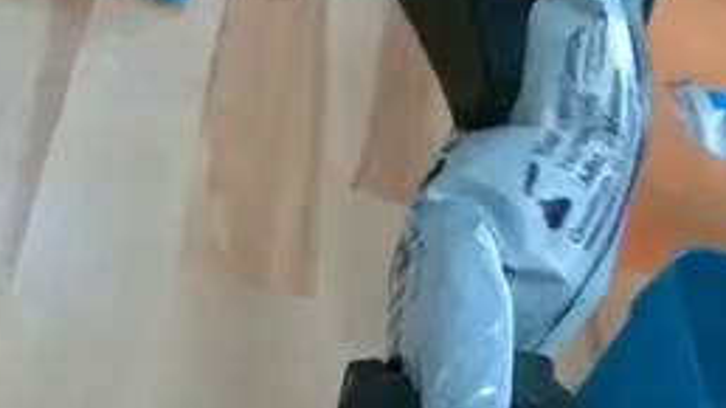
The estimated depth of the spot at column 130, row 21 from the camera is 0.332 metres.
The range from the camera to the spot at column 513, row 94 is 0.115 metres.
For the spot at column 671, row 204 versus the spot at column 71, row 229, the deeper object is the spot at column 671, row 204.
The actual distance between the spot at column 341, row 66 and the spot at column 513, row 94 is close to 0.249 metres.
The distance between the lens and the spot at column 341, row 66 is 0.359 metres.
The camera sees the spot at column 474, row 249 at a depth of 0.103 metres.
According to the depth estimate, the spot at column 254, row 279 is 0.279 metres from the camera.
